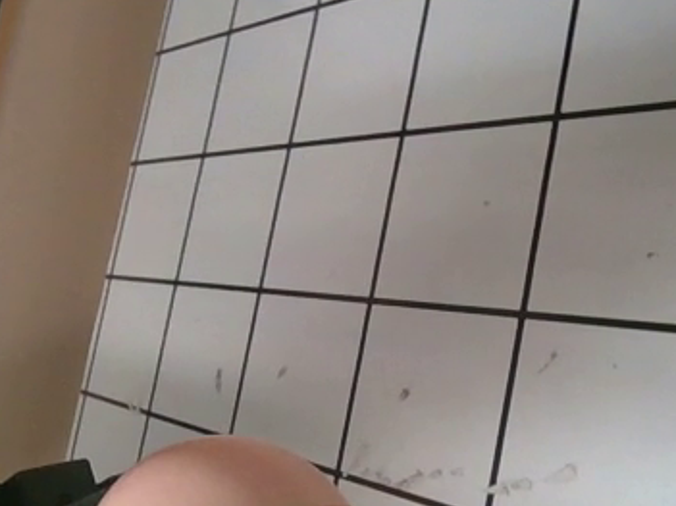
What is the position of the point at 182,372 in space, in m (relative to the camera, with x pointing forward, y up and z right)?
(0.546, -0.087, -0.112)

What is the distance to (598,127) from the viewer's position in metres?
0.366

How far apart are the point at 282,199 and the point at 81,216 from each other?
0.927 feet

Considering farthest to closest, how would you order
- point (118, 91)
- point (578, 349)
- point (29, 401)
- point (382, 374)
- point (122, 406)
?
point (118, 91)
point (29, 401)
point (122, 406)
point (382, 374)
point (578, 349)

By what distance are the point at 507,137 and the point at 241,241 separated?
0.212 m

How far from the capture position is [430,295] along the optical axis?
40.9 centimetres

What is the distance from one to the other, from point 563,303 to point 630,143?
7.9 cm

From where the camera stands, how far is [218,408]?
508 millimetres

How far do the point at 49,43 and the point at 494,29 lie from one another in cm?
44.2

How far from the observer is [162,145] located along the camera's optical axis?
0.642 meters

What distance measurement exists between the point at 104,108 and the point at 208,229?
239 mm

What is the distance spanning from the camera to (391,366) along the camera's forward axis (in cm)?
41.4

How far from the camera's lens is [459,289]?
397 millimetres

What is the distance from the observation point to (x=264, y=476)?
0.332 feet

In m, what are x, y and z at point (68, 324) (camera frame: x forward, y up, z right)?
(0.703, -0.067, -0.249)

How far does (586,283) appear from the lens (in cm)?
34.8

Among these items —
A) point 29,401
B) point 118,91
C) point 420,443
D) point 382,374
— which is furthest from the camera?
point 118,91

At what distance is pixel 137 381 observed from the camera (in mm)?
582

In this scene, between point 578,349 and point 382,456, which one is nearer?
point 578,349

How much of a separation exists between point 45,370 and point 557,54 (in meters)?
0.523

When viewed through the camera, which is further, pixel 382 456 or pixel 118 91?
pixel 118 91

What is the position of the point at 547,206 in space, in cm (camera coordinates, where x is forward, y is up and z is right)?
(37.3, 2.2, 10.3)

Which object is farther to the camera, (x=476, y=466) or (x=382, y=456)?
(x=382, y=456)
